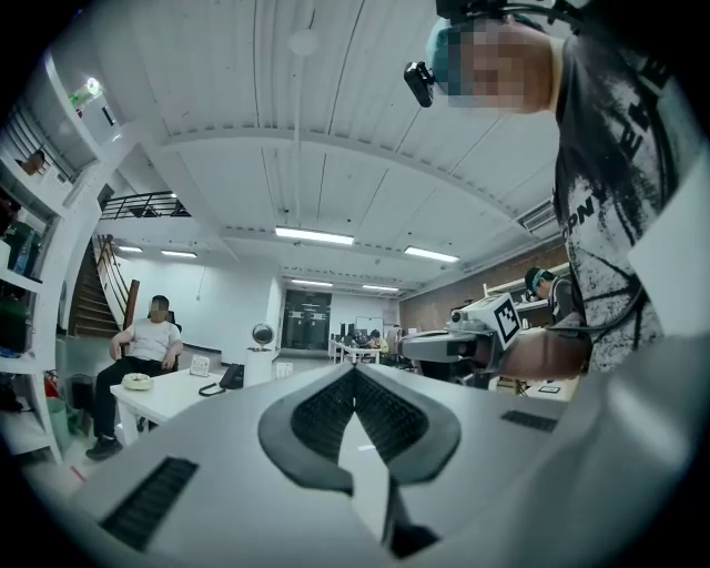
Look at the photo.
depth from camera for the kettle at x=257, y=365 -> 69 cm
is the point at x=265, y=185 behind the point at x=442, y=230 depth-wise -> no
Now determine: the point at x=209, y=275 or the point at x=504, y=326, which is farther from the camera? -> the point at x=209, y=275
